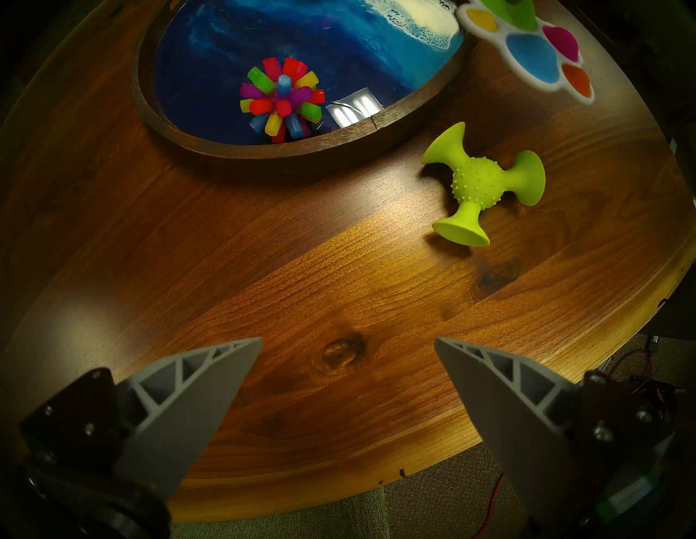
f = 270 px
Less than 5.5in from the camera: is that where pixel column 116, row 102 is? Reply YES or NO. NO
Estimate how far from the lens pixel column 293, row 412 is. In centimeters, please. 26cm
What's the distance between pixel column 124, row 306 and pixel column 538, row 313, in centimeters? 46cm
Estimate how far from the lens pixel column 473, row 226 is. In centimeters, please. 21cm
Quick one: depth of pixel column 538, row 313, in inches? 10in
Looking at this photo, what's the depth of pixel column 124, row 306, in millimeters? 278mm
